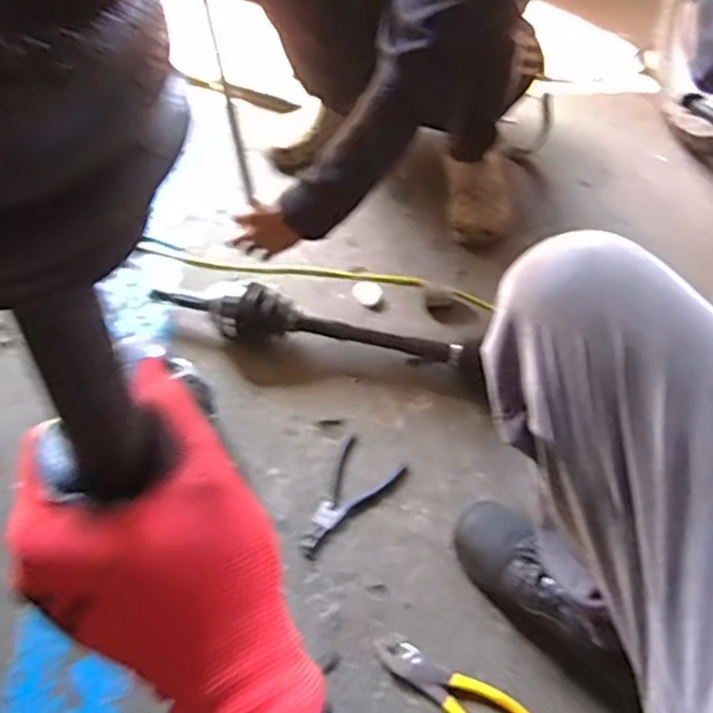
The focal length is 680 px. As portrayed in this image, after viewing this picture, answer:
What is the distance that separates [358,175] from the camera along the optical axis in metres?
0.906

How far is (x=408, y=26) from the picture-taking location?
0.800 m

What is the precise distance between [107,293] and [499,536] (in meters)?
0.694

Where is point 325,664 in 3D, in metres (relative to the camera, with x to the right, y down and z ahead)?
(-0.034, 0.342, 0.765)

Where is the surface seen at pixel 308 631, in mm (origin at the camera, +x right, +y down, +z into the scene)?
(-55, 313, 782)

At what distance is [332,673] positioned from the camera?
0.760 meters

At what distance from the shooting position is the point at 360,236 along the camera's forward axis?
45.65 inches

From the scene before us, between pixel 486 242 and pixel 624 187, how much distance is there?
0.999 feet

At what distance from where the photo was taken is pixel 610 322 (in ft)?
1.501

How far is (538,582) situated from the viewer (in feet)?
2.372

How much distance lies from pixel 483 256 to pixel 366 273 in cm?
19.8

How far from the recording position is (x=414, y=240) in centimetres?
114.9

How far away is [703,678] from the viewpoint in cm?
40.6

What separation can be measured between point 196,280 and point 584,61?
1.057 meters

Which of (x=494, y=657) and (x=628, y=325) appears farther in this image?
(x=494, y=657)

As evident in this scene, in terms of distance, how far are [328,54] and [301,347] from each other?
44.0 centimetres

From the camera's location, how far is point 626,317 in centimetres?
45.9

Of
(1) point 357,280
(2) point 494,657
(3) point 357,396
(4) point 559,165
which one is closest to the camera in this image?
(2) point 494,657

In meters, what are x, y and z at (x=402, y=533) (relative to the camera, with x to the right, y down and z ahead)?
(0.056, 0.215, 0.833)

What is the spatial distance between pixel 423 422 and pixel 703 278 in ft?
1.797

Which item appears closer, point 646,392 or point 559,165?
point 646,392

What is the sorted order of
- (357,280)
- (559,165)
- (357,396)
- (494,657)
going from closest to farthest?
(494,657), (357,396), (357,280), (559,165)

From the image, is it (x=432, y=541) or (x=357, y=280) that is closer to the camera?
(x=432, y=541)
